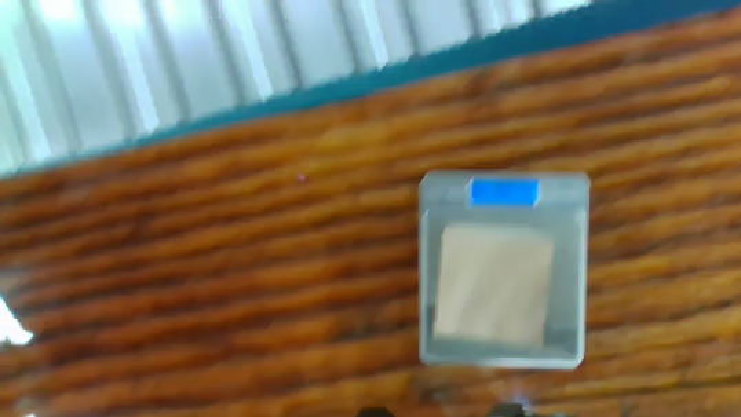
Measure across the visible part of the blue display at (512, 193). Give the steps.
Real span ≈ 4.4 cm
Endpoints: (470, 193), (539, 193)
Span in pixels = 539 - 470 = 69 px
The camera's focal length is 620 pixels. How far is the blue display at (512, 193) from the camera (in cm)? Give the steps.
Distance = focal length · real span / span in pixels = 620 · 4.4 / 69 = 39.5 cm
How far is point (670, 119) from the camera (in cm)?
39.0
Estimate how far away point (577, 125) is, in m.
0.39
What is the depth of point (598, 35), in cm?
38.6
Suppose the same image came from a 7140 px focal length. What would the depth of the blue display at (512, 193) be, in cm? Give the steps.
Distance = focal length · real span / span in pixels = 7140 · 4.4 / 69 = 455.3 cm
